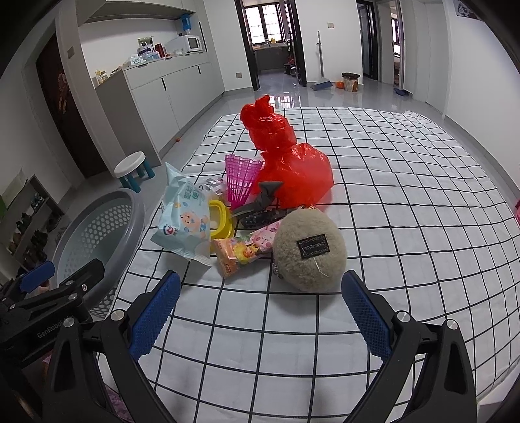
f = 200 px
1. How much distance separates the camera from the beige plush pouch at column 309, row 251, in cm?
~15.5 cm
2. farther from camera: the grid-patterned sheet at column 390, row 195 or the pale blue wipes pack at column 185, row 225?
the grid-patterned sheet
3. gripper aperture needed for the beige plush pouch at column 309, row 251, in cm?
~6.3 cm
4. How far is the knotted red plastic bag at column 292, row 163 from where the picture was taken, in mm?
~214 mm
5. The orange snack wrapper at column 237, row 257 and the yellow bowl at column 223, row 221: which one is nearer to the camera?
the orange snack wrapper
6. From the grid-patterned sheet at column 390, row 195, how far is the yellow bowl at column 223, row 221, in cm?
~22.8 cm
